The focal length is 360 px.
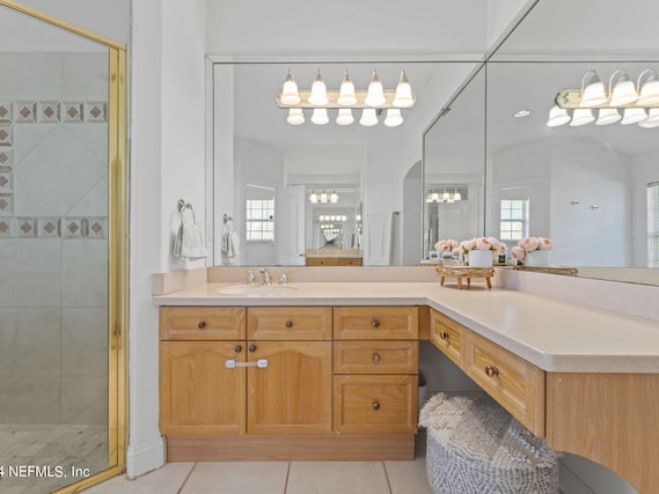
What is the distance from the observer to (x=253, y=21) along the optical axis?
7.51ft

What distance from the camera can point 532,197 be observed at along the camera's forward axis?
1778 millimetres

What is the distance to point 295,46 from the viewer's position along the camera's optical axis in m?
2.29

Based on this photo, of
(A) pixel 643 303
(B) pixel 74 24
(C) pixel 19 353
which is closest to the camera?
(A) pixel 643 303

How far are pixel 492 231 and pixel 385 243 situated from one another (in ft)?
2.14

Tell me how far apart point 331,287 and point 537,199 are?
1.15m

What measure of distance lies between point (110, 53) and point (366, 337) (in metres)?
1.81

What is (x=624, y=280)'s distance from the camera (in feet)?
4.23

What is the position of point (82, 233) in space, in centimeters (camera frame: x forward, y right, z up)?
(189, -129, 7)

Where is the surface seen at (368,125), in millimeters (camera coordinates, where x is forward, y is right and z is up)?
(2353, 260, 798)

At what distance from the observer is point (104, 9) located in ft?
5.56

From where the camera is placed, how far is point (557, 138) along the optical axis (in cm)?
157

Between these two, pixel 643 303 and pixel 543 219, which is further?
pixel 543 219

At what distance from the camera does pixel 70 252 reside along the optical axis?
1.94m

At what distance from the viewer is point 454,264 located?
2.26m

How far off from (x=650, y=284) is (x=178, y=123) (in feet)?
7.10

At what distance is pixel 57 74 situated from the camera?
193cm

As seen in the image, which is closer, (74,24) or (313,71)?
(74,24)

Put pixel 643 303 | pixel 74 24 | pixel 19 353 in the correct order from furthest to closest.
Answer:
1. pixel 19 353
2. pixel 74 24
3. pixel 643 303

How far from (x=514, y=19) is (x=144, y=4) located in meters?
1.91

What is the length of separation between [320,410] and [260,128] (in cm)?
174

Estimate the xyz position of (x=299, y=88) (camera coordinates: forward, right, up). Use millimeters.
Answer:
(2344, -195, 1035)
